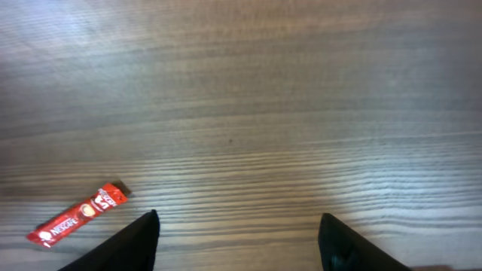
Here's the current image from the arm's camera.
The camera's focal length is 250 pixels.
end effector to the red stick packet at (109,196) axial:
164 millimeters.
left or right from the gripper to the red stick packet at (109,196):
Left.
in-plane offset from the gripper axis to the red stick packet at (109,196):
Left 158 millimeters / down 120 millimeters.
